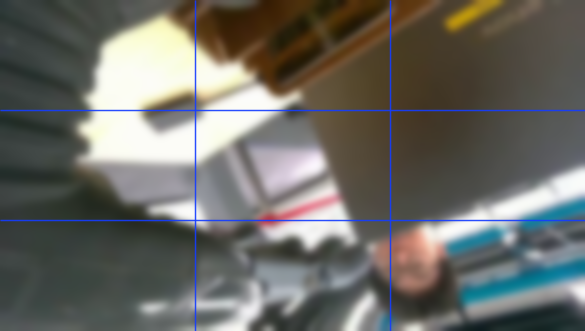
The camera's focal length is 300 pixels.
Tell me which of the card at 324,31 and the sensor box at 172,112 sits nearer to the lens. the card
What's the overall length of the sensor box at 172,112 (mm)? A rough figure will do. 69 mm
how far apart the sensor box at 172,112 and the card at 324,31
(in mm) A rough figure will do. 311 mm
